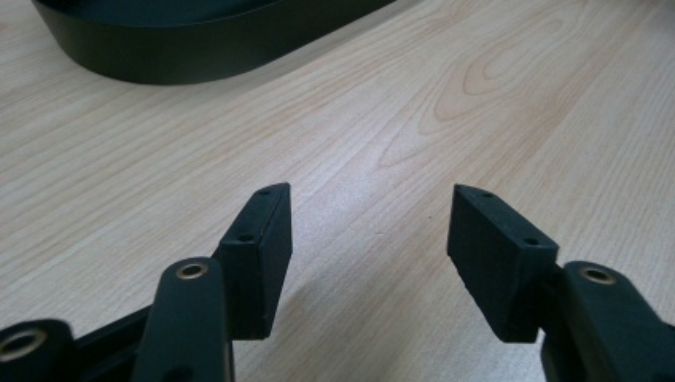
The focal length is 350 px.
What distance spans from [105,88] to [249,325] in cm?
16.1

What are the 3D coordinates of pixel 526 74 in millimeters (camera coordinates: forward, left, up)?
(202, -112, 69)

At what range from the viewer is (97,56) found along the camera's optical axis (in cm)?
16.6

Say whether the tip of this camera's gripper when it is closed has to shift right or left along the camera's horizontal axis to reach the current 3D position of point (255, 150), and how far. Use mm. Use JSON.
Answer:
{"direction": "left", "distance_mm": 46}

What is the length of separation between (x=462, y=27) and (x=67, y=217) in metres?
0.24

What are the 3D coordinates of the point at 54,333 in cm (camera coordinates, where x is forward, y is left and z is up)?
(5.1, 4.2, -2.2)

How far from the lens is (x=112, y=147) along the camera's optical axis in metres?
0.15

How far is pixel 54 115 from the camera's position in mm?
159

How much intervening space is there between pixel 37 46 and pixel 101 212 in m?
0.13

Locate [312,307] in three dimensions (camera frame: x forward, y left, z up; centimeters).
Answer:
(11.4, 0.8, -3.9)

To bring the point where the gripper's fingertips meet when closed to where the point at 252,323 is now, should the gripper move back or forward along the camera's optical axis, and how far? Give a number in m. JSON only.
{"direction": "back", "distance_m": 0.040}

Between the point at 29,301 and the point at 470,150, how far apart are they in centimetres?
17.8

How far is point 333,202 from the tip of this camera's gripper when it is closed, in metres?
0.03

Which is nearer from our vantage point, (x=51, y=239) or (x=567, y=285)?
(x=567, y=285)

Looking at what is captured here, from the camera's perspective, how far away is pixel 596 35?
0.768 ft

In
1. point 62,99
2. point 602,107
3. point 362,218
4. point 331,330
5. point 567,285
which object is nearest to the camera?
point 567,285

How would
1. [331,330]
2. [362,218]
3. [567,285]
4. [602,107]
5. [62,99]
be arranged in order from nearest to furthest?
1. [567,285]
2. [331,330]
3. [362,218]
4. [62,99]
5. [602,107]

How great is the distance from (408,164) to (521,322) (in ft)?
0.30

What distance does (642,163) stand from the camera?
0.533 ft

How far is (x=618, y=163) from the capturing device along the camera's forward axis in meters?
0.16

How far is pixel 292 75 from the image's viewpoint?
18.7 centimetres

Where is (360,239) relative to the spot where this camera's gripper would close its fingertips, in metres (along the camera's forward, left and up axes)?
(0.017, 0.001, -0.012)

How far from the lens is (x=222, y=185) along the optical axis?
0.463ft

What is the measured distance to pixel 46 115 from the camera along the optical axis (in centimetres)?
15.8

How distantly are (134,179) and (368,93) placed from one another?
118mm

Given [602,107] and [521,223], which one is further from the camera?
[602,107]

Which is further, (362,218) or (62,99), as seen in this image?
(62,99)
